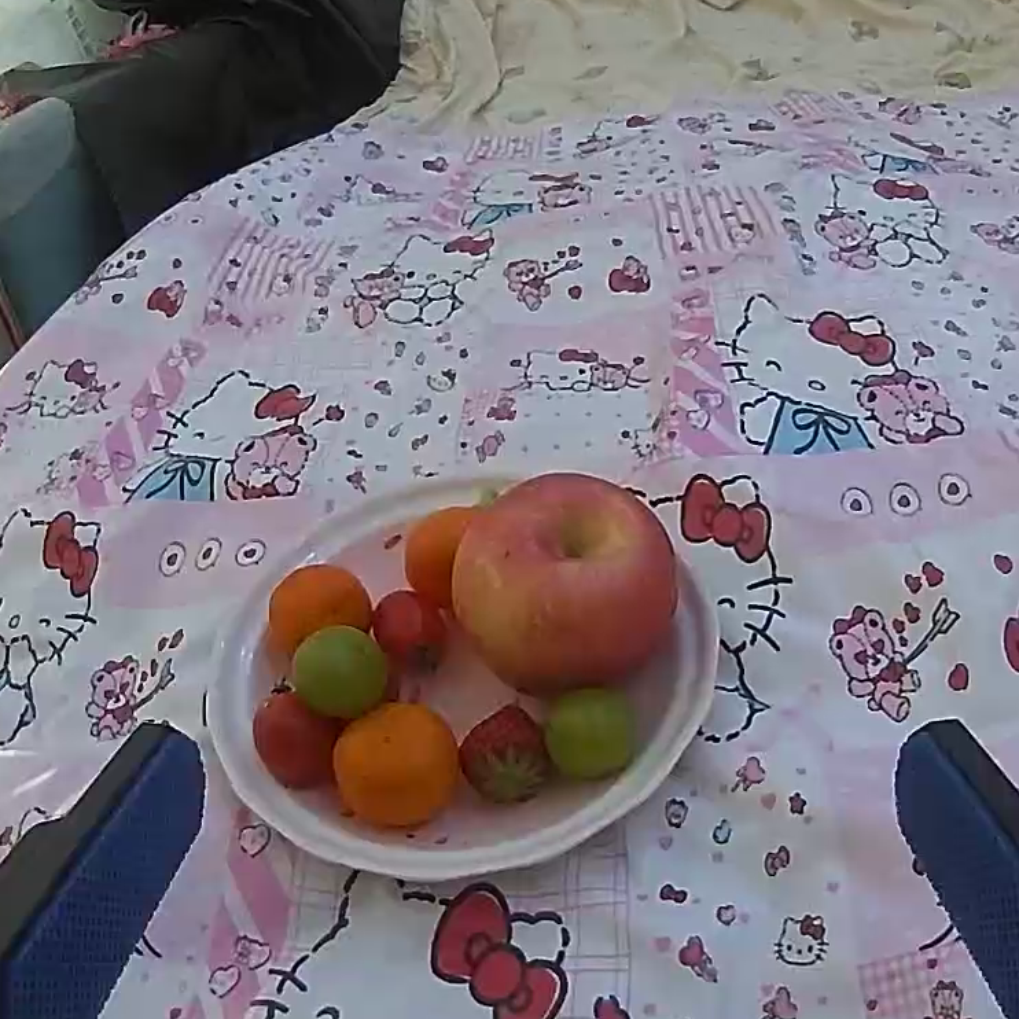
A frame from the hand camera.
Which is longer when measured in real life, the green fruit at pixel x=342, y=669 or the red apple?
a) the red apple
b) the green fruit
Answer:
a)
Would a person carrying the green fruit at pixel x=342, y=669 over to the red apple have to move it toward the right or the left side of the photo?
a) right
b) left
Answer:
a)
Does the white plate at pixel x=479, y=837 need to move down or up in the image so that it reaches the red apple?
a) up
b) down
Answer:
a)
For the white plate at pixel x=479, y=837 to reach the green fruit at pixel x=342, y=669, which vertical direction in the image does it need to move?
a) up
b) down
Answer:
a)
